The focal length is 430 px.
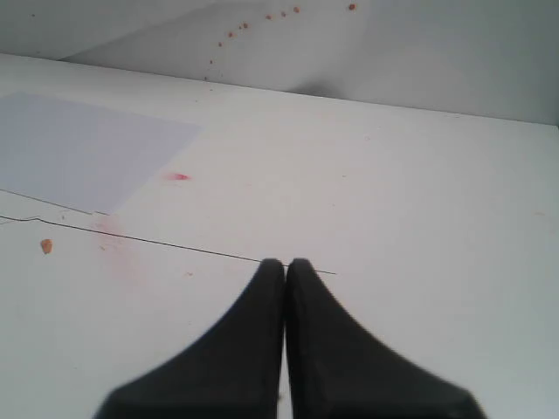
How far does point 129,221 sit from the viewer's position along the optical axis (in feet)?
1.38

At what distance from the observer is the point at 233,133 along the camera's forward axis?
1.921 feet

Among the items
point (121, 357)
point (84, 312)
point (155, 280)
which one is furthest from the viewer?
point (155, 280)

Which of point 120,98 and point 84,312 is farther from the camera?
point 120,98

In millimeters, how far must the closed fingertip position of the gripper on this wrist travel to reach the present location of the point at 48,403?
233

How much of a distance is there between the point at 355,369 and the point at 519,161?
598 millimetres

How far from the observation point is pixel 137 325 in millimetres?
324

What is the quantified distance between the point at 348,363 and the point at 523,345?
0.33m

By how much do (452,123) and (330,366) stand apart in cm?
66.0

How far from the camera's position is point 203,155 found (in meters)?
0.53

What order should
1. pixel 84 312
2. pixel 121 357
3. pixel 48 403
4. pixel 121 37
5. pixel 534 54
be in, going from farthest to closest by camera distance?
pixel 121 37 > pixel 534 54 > pixel 84 312 > pixel 121 357 > pixel 48 403

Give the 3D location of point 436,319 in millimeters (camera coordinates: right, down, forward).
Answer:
(126, 102, 346)

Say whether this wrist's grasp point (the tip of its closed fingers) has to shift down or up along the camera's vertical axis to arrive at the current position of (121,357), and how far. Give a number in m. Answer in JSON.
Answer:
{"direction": "down", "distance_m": 0.081}

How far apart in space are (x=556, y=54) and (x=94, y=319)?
0.67 metres

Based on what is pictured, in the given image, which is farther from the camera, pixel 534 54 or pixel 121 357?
pixel 534 54

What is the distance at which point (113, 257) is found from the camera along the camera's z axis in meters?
0.38

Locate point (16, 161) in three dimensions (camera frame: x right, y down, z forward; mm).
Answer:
(-297, -34, 493)

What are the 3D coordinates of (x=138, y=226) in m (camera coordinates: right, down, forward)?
(-0.135, 0.033, 0.416)

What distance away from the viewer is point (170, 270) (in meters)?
0.37

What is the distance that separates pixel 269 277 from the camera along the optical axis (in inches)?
4.06

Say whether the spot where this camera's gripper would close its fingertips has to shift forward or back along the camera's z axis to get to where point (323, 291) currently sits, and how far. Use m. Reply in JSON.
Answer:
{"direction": "back", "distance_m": 0.024}

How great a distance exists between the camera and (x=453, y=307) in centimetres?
35.8

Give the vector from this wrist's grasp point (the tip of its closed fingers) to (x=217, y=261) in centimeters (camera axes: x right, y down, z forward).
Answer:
(-5.6, 2.8, 26.3)

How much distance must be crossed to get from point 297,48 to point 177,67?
207mm

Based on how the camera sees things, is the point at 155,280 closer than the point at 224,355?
No

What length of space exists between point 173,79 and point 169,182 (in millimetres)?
313

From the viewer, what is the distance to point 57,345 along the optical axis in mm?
306
